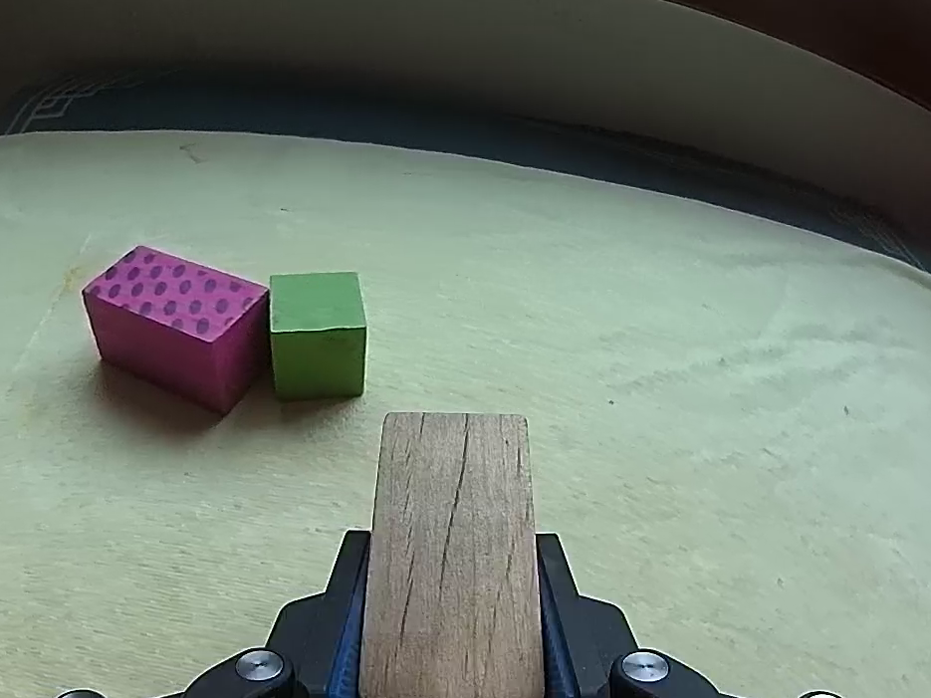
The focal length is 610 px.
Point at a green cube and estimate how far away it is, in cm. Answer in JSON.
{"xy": [316, 311], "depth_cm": 17.9}
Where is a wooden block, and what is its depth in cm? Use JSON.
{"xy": [454, 661], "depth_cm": 8.7}
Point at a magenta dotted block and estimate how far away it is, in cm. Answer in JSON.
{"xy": [183, 324], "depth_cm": 16.5}
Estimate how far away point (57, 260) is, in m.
0.226
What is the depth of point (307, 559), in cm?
15.3
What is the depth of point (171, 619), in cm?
13.3
